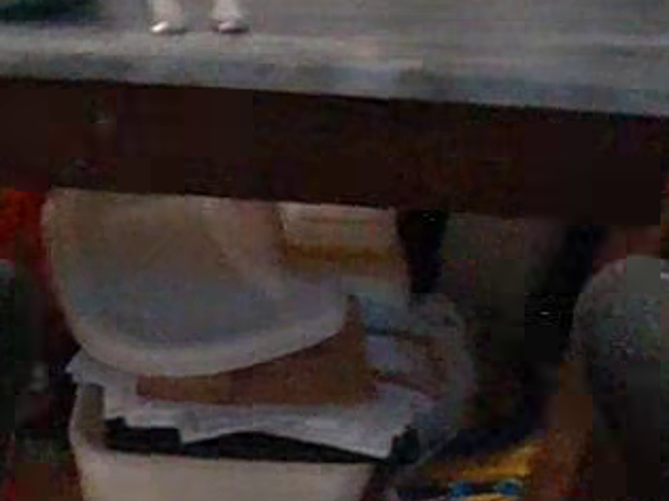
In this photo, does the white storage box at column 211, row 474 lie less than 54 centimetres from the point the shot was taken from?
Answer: no
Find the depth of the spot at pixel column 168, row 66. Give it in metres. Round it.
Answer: 0.39 metres
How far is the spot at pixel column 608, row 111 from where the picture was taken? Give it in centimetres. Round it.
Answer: 42 centimetres
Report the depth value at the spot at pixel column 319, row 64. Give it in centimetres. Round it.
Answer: 40 centimetres
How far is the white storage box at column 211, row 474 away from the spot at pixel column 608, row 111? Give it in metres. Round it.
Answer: 0.57 metres
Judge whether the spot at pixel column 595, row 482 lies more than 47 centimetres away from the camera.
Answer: yes
